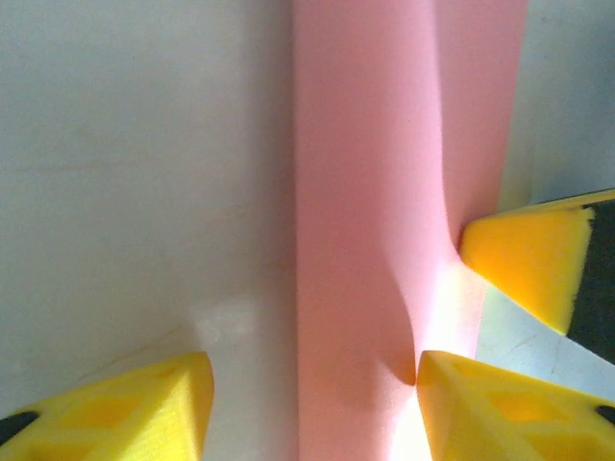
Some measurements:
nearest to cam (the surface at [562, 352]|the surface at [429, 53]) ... The surface at [429, 53]
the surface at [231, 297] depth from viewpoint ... 3.8 in
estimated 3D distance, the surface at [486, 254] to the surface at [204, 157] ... 3.6 in
